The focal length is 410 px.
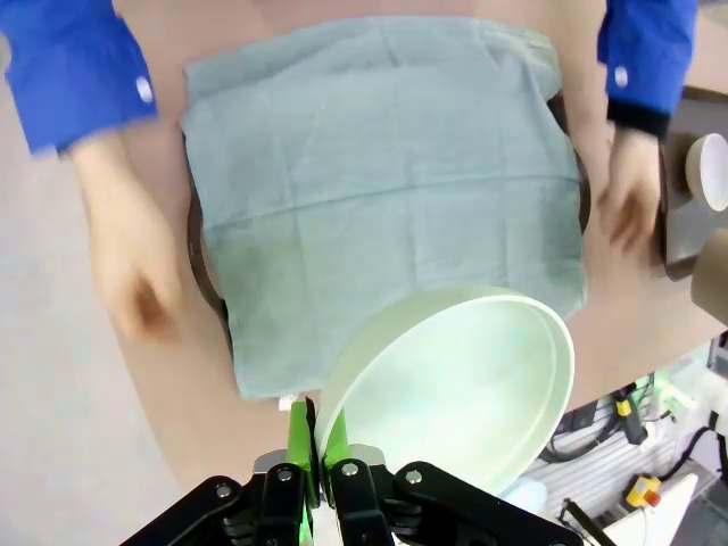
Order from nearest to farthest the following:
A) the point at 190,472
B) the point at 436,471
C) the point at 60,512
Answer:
the point at 436,471
the point at 190,472
the point at 60,512

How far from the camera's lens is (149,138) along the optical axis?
351 mm

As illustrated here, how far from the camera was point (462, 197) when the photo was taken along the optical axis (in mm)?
410

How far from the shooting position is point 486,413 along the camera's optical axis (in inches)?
7.06

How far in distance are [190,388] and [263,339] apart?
0.10m

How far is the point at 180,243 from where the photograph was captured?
0.38 meters

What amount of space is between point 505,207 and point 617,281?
21.5 cm

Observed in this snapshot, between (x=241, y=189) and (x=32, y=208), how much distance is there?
1.12 m

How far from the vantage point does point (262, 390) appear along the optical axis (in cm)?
39.8

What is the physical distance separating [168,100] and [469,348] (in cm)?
35.4

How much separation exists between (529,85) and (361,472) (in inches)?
16.61

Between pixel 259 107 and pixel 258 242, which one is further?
pixel 258 242

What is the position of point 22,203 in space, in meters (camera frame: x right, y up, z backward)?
(-1.063, 0.251, -0.997)

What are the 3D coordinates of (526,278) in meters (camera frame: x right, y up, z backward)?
(0.193, 0.004, -0.439)

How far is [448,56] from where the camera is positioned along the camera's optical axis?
1.224ft

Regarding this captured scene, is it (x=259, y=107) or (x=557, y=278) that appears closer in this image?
(x=259, y=107)

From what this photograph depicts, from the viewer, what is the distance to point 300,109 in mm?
360

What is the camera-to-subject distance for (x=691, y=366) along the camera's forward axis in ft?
2.34

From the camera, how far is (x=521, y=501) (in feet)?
2.18

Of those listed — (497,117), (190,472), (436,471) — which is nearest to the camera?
(436,471)

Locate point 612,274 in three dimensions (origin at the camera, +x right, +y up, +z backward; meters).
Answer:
(0.342, 0.009, -0.476)

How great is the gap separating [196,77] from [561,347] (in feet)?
1.24

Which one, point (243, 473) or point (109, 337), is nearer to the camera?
point (243, 473)
